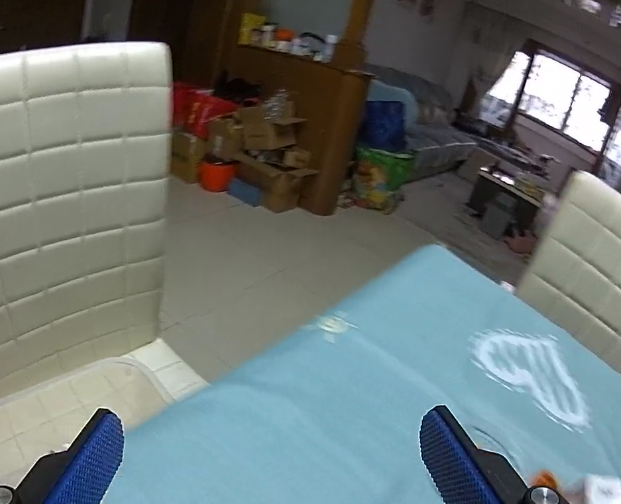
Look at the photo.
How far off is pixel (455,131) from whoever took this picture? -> The camera is 466.6 cm from pixel (455,131).
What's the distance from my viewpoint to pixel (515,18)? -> The camera is 452.3 cm from pixel (515,18).
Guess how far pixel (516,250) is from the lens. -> Looks like 289.9 cm.
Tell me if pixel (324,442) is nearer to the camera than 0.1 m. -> Nope.
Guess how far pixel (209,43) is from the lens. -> Approximately 236.3 cm.
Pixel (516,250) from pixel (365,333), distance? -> Somewhere around 296.4 cm.
